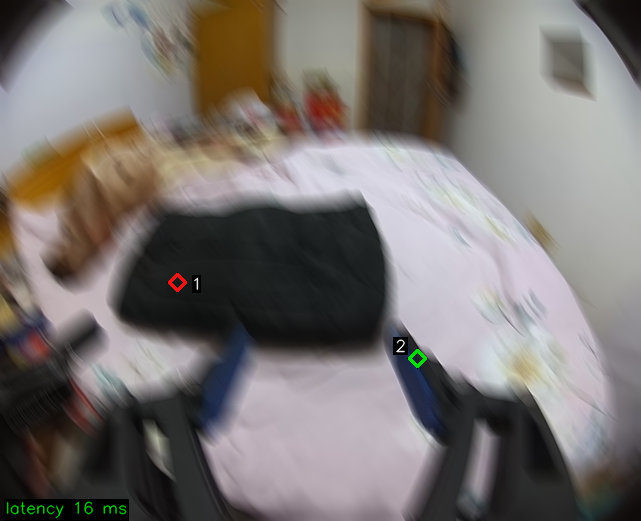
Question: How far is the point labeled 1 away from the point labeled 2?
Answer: 14 in

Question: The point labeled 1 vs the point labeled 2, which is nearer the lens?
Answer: the point labeled 2

